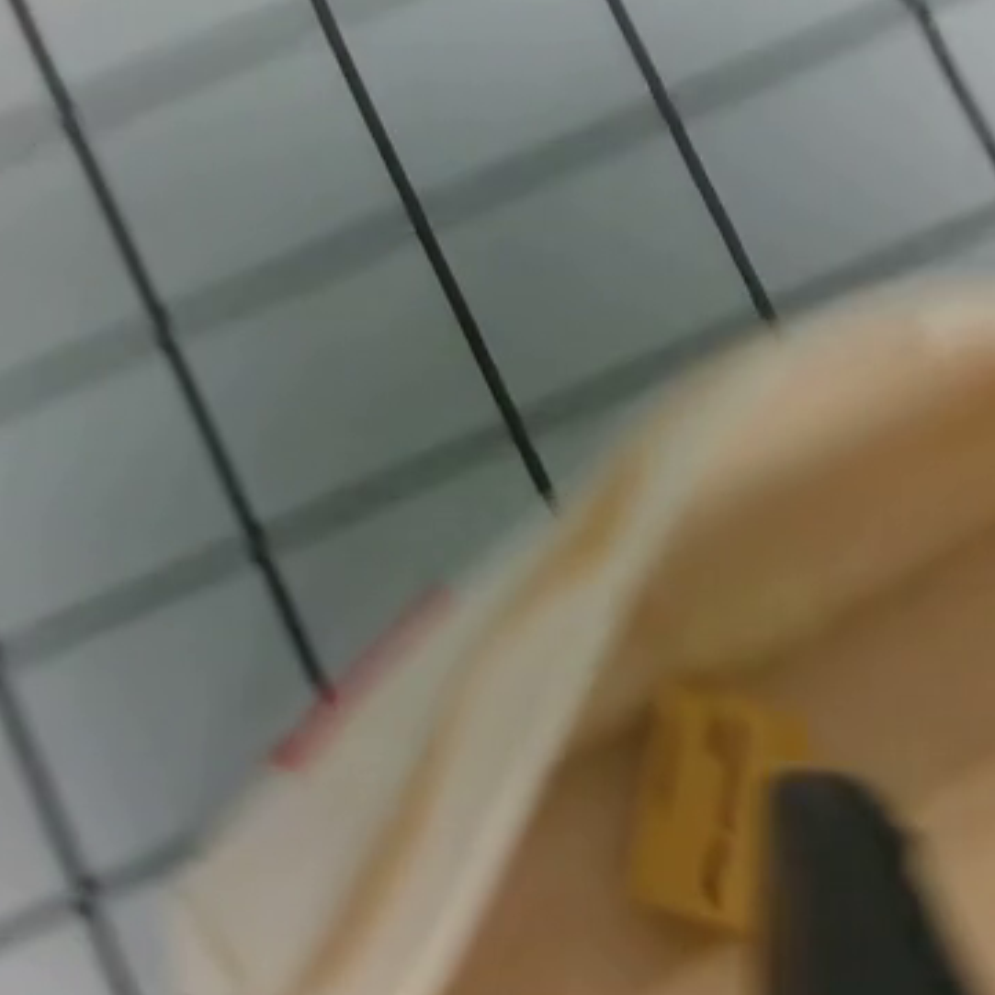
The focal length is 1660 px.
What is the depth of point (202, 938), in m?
0.259
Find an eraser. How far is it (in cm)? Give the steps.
Location: (706, 808)
Endpoints: (670, 919), (739, 698)
Span in pixels = √((739 - 670)² + (919 - 698)²) = 232 px
Physical span ≈ 3.8 cm
Depth = focal length · physical span / span in pixels = 1660 · 3.8 / 232 = 27.2 cm
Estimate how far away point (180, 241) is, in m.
0.307
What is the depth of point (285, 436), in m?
0.300
